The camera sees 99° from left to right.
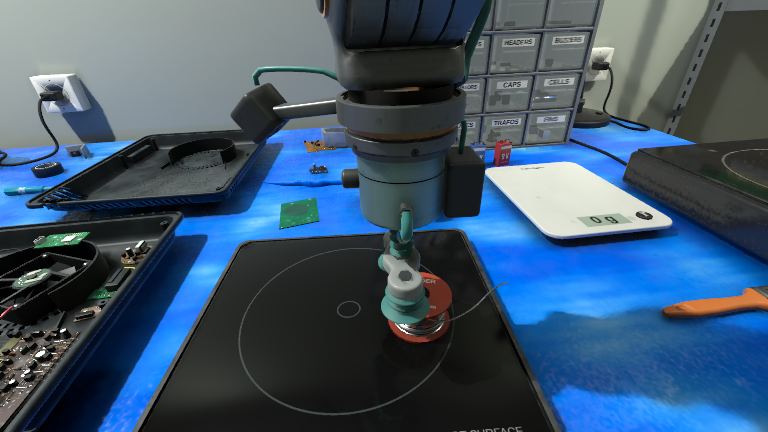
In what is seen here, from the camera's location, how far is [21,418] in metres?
0.206

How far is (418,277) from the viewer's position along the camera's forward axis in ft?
0.691

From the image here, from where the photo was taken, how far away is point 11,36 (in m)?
0.765

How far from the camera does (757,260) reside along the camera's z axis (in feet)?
1.217

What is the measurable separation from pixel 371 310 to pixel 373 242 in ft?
0.355

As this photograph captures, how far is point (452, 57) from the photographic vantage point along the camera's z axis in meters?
0.163

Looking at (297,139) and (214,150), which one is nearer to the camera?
(214,150)

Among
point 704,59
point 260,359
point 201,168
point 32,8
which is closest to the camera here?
point 260,359

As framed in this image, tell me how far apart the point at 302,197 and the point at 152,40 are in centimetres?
63.6

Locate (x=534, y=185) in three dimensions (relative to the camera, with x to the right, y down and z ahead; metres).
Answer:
(0.234, -0.047, 0.514)

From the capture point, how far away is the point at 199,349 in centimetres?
27.2

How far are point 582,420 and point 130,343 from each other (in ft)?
1.240

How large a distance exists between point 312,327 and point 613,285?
0.308m

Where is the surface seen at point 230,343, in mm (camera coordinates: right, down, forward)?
(-128, 106, 276)

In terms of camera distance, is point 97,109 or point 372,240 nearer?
point 372,240

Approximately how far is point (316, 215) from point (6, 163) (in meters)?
0.801

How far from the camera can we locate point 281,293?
1.069 feet

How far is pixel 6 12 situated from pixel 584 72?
1258 mm

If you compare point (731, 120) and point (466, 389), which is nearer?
point (466, 389)

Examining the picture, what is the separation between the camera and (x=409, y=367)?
251 mm

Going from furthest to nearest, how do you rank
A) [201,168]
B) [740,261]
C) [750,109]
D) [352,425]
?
[750,109]
[201,168]
[740,261]
[352,425]

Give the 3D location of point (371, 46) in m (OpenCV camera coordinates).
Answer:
(-0.006, -0.079, 0.155)

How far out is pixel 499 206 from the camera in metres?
0.497
